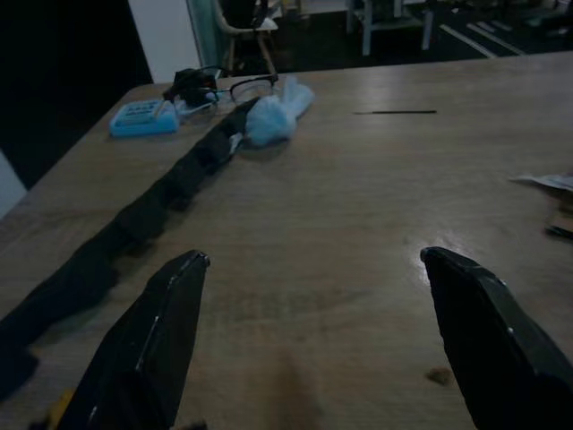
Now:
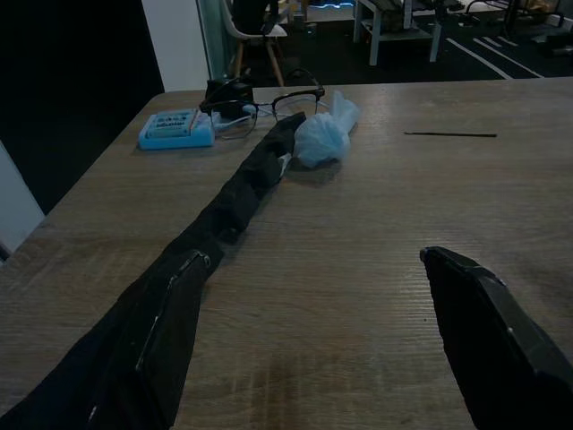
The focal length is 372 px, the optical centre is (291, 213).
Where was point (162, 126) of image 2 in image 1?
[131, 115]
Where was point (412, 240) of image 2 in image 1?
[338, 203]
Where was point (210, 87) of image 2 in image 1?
[177, 77]
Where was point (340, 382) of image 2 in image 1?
[252, 313]
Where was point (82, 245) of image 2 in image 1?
[53, 218]
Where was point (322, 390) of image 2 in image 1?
[236, 319]
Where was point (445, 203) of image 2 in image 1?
[375, 172]
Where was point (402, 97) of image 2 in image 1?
[359, 80]
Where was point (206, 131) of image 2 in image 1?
[170, 118]
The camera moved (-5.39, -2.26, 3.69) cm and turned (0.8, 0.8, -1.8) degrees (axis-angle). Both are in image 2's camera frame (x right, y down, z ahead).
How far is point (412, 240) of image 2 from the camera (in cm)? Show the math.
Same point in image 1: (338, 203)
Lens distortion: small
With the camera's turn undone = (338, 203) rotated by (-0.8, -0.8, 1.8) degrees = (333, 210)
Parallax in x = 333 - 412 = -79 px
Pixels from centre = 333 - 291 = 42 px
Depth = (focal length · move right - pixels from centre · move ahead) / parallax = (372 · (-5.39) - 42 · 3.69) / (-79) = (-2005.08 - 154.98) / (-79) = -2160.06 / (-79) = 27.3 cm
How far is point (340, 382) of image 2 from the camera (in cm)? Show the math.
Same point in image 1: (252, 313)
Lens distortion: small
With the camera's turn undone = (252, 313) rotated by (-0.8, -0.8, 1.8) degrees = (243, 317)
Parallax in x = 243 - 340 = -97 px
Pixels from centre = 243 - 291 = -48 px
Depth = (focal length · move right - pixels from centre · move ahead) / parallax = (372 · (-5.39) - (-48) · 3.69) / (-97) = (-2005.08 - (-177.12)) / (-97) = -1827.96 / (-97) = 18.8 cm
